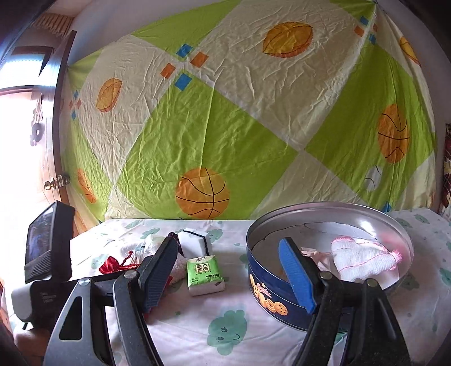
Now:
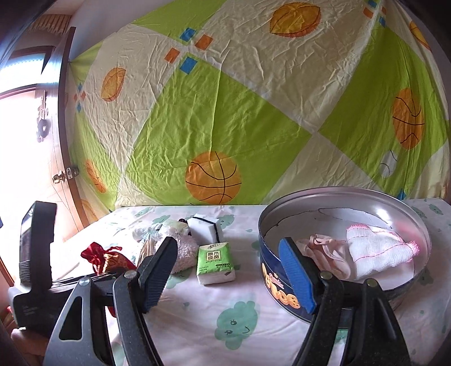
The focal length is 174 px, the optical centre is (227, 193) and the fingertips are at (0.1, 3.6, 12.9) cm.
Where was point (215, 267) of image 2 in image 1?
[206, 278]
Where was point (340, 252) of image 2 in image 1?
[325, 263]
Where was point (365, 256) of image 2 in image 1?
[349, 265]
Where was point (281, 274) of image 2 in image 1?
[268, 284]
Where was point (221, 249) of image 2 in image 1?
[209, 261]
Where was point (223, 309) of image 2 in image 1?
[213, 318]
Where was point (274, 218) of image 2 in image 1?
[261, 232]
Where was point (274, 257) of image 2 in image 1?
[262, 267]
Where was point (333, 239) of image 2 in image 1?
[318, 252]
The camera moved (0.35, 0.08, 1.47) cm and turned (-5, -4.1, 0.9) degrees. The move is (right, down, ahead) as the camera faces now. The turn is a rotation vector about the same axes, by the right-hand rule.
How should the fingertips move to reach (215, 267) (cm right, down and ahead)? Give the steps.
Match in image 1: (206, 278)
Lens distortion: small
Without the rotation = (206, 278) rotated by (5, 4.1, -0.9) degrees = (220, 260)
Disparity in y = 260 - 267 = -7 px, too small to triangulate
Depth by eye ≈ 21.7 cm
Right of the camera ≈ -1.6 cm
Down from the camera ≈ 9.9 cm
Offset = (right, down, depth) - fingertips = (-1.6, 9.9, 21.7) - (0.1, 3.6, 12.9) = (-1.7, 6.3, 8.8) cm
Would the fingertips close on that exact spot? no
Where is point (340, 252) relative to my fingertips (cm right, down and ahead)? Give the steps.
Match in image 1: (325, 263)
Lens distortion: too large to triangulate
Depth by eye ≈ 19.5 cm
Right of the camera ≈ 15.8 cm
Down from the camera ≈ 8.2 cm
Offset = (right, down, depth) - fingertips = (15.8, 8.2, 19.5) - (0.1, 3.6, 12.9) = (15.7, 4.6, 6.6) cm
Would the fingertips close on that exact spot? no
